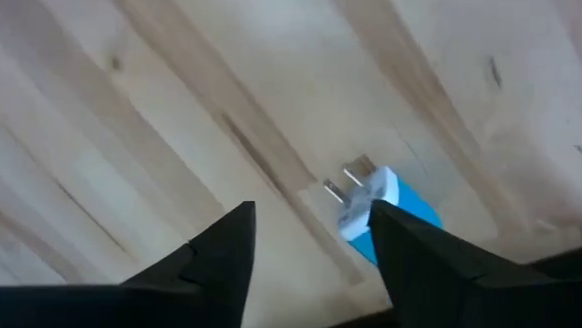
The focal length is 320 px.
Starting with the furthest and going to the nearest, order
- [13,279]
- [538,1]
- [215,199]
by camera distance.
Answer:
1. [13,279]
2. [215,199]
3. [538,1]

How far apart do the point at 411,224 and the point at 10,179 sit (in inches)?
10.63

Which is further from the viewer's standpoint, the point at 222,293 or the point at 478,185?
the point at 478,185

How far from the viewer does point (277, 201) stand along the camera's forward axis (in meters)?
0.184

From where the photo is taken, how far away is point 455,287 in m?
0.062

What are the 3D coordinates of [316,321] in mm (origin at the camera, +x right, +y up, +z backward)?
(18, -108, -221)

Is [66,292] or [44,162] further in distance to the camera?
[44,162]

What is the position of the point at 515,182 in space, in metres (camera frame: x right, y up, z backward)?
(0.103, -0.008, -0.148)

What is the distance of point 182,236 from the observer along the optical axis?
21.4cm

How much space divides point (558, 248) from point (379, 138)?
0.339ft

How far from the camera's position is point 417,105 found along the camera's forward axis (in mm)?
143

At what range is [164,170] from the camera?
0.630 feet

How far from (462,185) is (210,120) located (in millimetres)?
130

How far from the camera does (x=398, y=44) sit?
0.441 ft

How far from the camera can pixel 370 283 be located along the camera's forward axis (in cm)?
19.5

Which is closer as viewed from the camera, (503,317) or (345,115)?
(503,317)

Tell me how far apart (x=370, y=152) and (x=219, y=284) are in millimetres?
111

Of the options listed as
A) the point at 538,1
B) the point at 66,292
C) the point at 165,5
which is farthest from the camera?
the point at 165,5

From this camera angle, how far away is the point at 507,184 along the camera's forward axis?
0.149 meters

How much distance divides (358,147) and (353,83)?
0.102 feet

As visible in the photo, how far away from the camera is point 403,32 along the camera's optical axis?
5.20 inches

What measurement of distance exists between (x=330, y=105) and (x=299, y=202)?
2.29 inches

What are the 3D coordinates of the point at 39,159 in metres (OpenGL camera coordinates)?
(-0.166, 0.003, -0.211)
